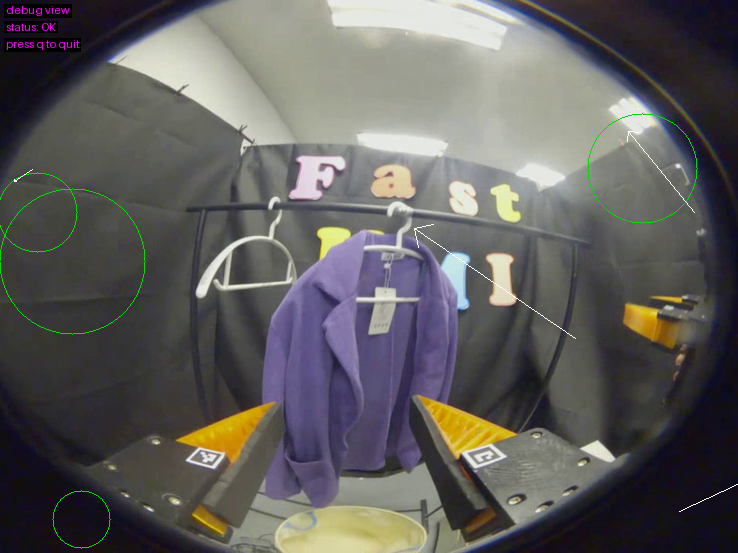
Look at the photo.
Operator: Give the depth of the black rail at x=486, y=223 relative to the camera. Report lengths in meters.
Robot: 0.450
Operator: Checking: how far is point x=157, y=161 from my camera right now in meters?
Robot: 0.620
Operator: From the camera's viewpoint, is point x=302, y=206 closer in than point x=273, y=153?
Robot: yes
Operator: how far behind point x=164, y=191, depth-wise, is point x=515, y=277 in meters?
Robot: 0.453
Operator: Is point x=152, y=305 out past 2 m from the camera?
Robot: no
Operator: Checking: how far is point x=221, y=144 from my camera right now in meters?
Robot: 1.003
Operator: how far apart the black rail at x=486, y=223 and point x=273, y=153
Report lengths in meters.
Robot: 1.334
